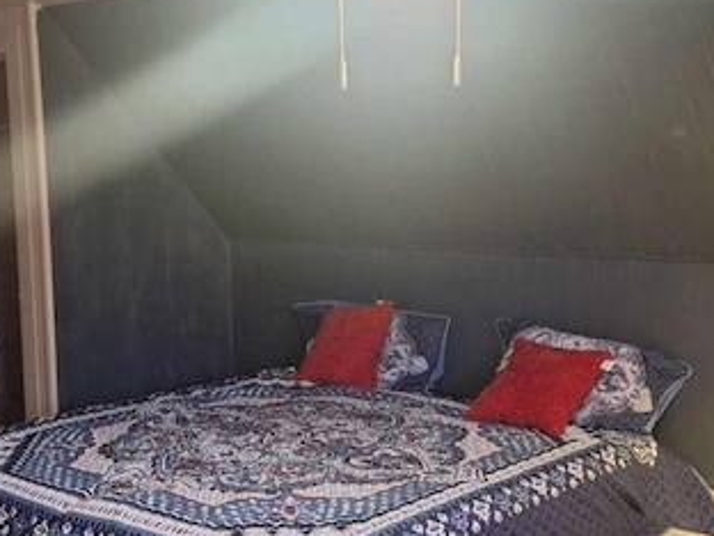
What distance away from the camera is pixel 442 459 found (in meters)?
3.03

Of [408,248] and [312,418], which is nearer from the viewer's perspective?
[312,418]

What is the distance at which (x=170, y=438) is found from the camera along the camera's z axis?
3.30 metres

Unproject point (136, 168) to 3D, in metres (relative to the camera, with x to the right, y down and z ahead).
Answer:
(-1.02, -0.46, 4.77)

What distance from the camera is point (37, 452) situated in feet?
10.4

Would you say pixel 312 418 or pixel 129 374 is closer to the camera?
pixel 312 418

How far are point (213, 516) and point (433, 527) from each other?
0.57m

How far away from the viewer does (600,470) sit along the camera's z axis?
10.1ft

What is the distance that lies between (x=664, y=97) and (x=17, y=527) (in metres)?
2.30

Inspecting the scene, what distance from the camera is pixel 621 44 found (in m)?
3.05

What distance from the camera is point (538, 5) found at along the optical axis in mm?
3055

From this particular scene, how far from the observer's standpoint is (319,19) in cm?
353

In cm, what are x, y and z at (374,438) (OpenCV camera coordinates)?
(6, 57, 331)

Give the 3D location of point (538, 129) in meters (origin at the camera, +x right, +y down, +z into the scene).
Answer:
(0.64, -0.48, 3.54)

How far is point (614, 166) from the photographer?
137 inches

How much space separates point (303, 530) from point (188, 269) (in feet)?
9.04

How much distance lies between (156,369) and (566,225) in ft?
7.24

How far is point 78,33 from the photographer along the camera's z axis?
4.33 meters

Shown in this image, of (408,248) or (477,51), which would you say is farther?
(408,248)

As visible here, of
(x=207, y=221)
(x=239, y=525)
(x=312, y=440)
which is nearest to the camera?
(x=239, y=525)

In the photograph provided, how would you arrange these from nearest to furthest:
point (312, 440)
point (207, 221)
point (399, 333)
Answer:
point (312, 440) → point (399, 333) → point (207, 221)

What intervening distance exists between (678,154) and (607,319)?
790mm

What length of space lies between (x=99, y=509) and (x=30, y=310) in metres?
1.94
